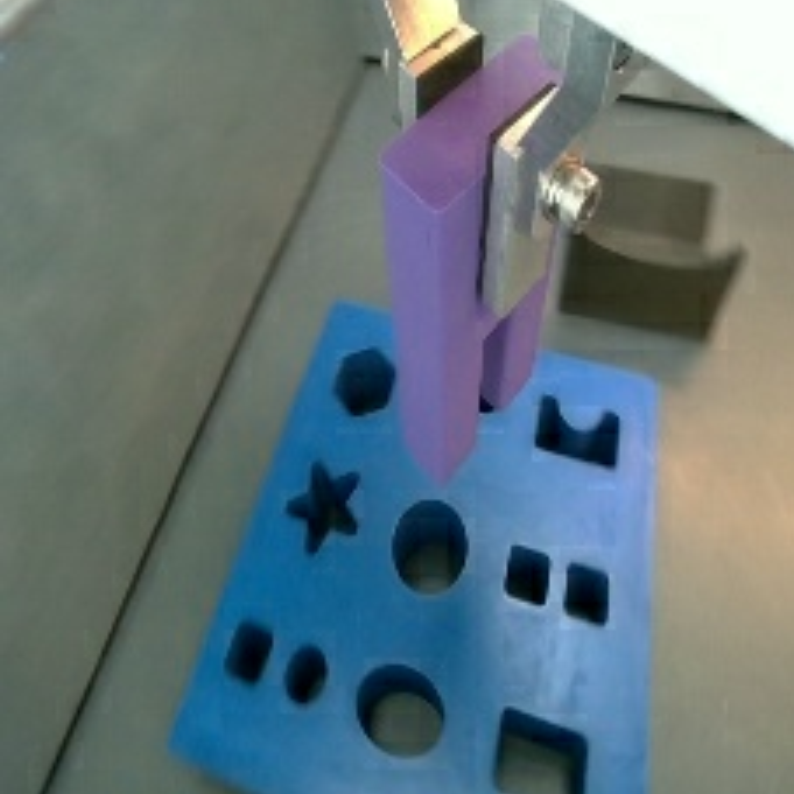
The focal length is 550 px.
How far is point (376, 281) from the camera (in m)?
0.471
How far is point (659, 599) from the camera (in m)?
0.341
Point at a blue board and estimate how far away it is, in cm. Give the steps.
Location: (508, 599)
Edge pixels: (244, 549), (649, 559)
Apparent span = sqrt((649 - 244)^2 + (559 - 549)^2) = 405 px
Physical span ≈ 22.9 cm
Distance from the camera = focal length * physical span / apparent span = 550 * 22.9 / 405 = 31.1 cm
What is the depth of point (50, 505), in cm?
32.0
